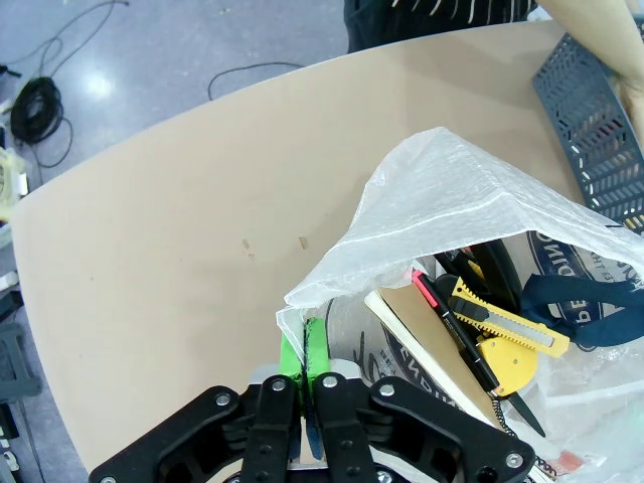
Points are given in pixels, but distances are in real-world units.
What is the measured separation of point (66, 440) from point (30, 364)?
16.59 inches

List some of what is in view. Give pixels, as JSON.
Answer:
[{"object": "black pen", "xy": [459, 334]}, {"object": "yellow utility knife", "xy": [503, 327]}, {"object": "bag", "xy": [443, 201]}]

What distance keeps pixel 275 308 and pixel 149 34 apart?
1752 mm

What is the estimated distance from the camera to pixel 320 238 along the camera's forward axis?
1.203ft

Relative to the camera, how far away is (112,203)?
1.200 feet

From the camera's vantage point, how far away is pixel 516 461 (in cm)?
7.3

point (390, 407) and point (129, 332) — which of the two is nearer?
point (390, 407)

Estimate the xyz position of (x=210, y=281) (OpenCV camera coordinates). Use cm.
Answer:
(-12.2, 2.3, 36.1)

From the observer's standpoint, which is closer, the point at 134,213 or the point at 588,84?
the point at 588,84

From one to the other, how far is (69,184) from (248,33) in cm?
137.3

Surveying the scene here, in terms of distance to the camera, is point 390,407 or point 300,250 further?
point 300,250

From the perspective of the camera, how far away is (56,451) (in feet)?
4.326

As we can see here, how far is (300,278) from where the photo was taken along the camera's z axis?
363mm

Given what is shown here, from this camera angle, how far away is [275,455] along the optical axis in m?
0.079

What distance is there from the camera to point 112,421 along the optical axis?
34.4cm

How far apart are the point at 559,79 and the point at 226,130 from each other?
1.248ft

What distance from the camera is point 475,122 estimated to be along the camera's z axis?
0.379m

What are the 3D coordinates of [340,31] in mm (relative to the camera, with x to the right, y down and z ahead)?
(51, -1007, 1393)
